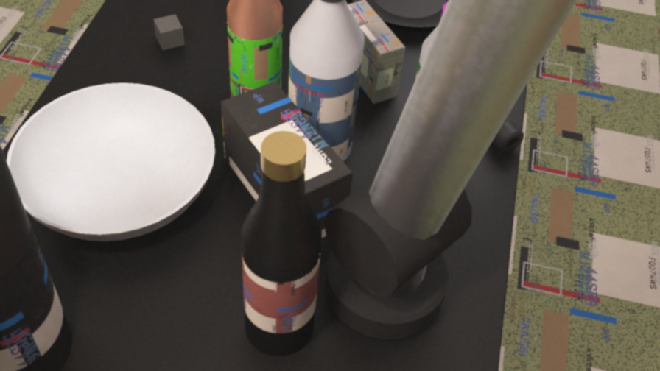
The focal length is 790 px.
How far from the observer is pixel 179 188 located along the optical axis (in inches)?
30.44

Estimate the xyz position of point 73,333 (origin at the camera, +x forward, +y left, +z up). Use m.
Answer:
(0.677, 0.219, -0.127)

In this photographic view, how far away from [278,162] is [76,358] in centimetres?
28.5

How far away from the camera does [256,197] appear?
30.51 inches

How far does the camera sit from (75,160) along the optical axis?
31.16 inches

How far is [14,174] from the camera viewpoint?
2.389 feet

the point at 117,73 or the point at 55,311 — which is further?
the point at 117,73

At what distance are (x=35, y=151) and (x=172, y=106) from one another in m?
0.14

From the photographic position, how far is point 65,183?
2.538 feet

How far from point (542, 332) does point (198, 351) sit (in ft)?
3.79

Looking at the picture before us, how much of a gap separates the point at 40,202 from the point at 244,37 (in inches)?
9.84

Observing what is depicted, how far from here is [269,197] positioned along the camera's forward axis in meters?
0.54

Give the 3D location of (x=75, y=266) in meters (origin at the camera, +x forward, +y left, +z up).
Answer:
(0.720, 0.231, -0.074)

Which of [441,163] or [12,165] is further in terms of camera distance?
[12,165]

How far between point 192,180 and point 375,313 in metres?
0.23

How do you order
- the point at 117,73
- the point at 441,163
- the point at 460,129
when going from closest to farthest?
1. the point at 460,129
2. the point at 441,163
3. the point at 117,73

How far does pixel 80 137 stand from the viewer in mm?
800

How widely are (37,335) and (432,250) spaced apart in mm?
309

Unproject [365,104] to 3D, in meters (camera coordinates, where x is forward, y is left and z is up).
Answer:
(0.878, -0.040, 0.090)

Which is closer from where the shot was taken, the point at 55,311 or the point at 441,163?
the point at 441,163

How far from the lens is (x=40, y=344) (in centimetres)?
60.9

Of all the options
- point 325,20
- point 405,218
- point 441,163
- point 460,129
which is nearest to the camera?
point 460,129

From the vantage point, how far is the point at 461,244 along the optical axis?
0.76m
